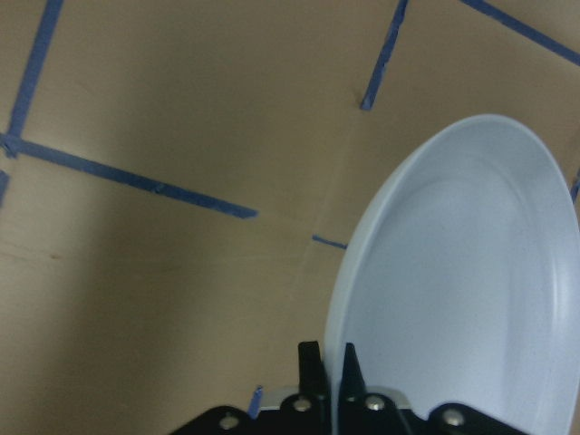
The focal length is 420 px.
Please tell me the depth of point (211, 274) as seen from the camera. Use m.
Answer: Roughly 0.337 meters.
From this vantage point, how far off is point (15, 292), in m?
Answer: About 0.305 meters from the camera.
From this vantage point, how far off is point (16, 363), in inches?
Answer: Maybe 12.3 inches.
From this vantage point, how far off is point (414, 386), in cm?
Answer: Point (414, 386) sits about 19.6 centimeters away.
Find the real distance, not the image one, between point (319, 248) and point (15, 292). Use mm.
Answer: Approximately 231 millimeters.
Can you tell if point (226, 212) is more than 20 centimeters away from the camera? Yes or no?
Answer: Yes
